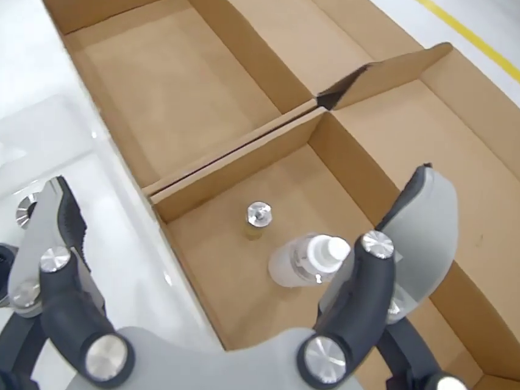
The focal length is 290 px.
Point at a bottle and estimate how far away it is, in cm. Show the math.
Pixel: (308, 260)
Edges: (301, 237), (318, 284)
Span in the image = sqrt((318 - 301)**2 + (284 - 237)**2) = 50 px
True span ~ 3.6 cm
Distance from the camera = focal length * true span / span in the image = 290 * 3.6 / 50 = 20.9 cm
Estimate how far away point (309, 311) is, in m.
0.286
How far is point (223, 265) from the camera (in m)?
0.302
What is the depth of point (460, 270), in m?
0.249
